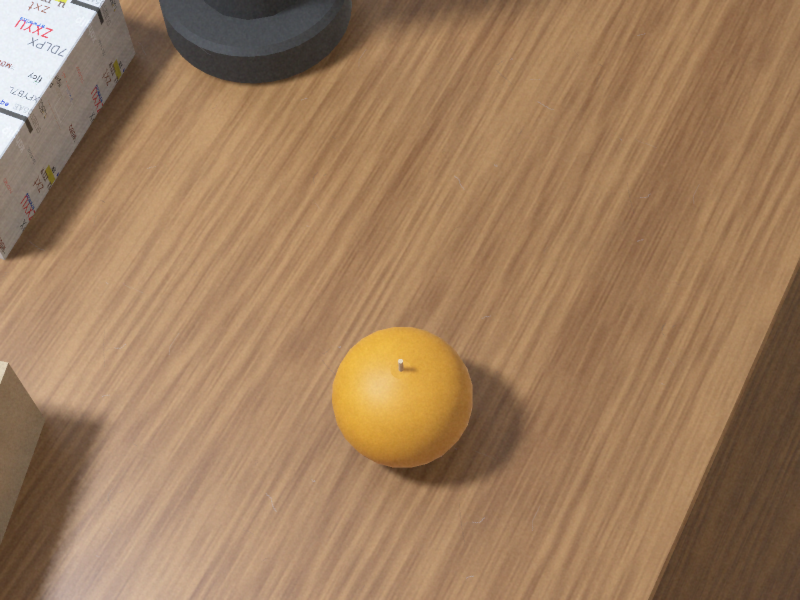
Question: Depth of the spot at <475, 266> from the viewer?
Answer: 80.3 cm

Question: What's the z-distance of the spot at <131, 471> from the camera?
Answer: 74.9 cm

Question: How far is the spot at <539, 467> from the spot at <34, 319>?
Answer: 30.2 cm

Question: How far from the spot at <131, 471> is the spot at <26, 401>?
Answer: 6.8 cm

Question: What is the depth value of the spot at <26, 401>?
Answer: 73.2 cm

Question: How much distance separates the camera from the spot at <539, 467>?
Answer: 74.5 cm

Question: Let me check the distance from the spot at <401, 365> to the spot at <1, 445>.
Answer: 21.1 cm

